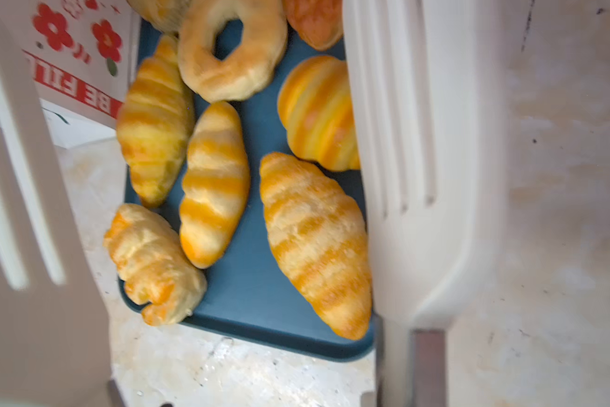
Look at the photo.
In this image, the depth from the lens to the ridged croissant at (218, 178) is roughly 9.9 inches.
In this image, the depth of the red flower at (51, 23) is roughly 11.1 inches.
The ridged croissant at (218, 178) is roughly 2.2 inches across.
